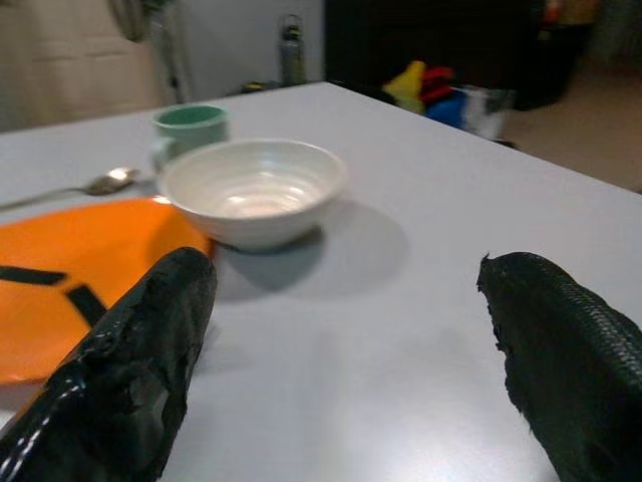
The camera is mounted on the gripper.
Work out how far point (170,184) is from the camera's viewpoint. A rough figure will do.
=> 36 centimeters from the camera.
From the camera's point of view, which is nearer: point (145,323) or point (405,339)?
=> Going with point (145,323).
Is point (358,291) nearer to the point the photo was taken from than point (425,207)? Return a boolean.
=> true
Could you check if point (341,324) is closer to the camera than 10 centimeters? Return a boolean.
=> false
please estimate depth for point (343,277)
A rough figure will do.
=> I'd estimate 33 centimeters.
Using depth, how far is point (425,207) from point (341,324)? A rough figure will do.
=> The distance is about 19 centimeters.
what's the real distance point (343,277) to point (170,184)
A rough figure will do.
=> Looks like 17 centimeters.
